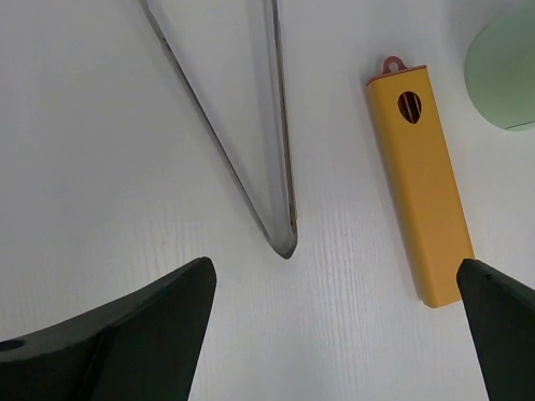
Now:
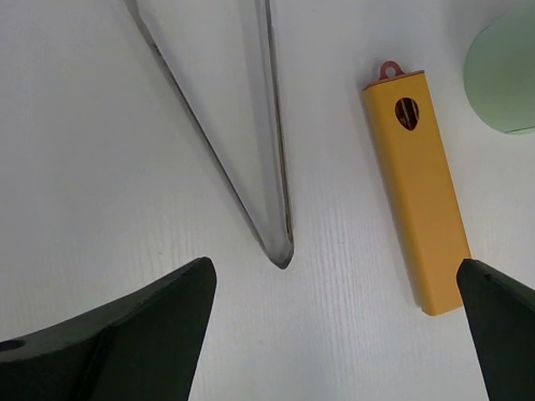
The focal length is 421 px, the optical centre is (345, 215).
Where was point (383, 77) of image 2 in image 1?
[386, 71]
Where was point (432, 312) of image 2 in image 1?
[433, 304]
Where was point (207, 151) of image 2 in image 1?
[212, 143]
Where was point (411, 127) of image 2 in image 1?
[414, 121]
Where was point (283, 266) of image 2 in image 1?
[287, 256]
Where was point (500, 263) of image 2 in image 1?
[501, 258]
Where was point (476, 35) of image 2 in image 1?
[477, 33]
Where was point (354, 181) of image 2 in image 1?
[357, 174]
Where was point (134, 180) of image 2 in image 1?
[140, 170]
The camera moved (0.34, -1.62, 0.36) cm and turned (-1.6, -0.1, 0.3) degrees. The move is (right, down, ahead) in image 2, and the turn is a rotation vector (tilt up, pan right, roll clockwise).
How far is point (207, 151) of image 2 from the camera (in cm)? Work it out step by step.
Same point in image 1: (212, 143)
Lens distortion: small
Without the rotation = (212, 143) rotated by (1.6, 0.1, -0.3) degrees = (212, 132)
Disparity in y = 132 - 151 = -19 px
Pixels from centre = 132 - 215 = -83 px
Depth = (focal length × move down - pixels from centre × move ahead) / disparity = (421 × (-1.62) - (-83) × 0.36) / (-19) = (-682.02 - (-29.88)) / (-19) = -652.14 / (-19) = 34.3 cm
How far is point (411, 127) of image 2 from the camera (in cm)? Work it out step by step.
Same point in image 1: (414, 121)
Lens distortion: small
Without the rotation = (414, 121) rotated by (1.6, 0.1, -0.3) degrees = (415, 108)
Disparity in y = 108 - 127 = -19 px
Pixels from centre = 108 - 215 = -107 px
Depth = (focal length × move down - pixels from centre × move ahead) / disparity = (421 × (-1.62) - (-107) × 0.36) / (-19) = (-682.02 - (-38.52)) / (-19) = -643.5 / (-19) = 33.9 cm
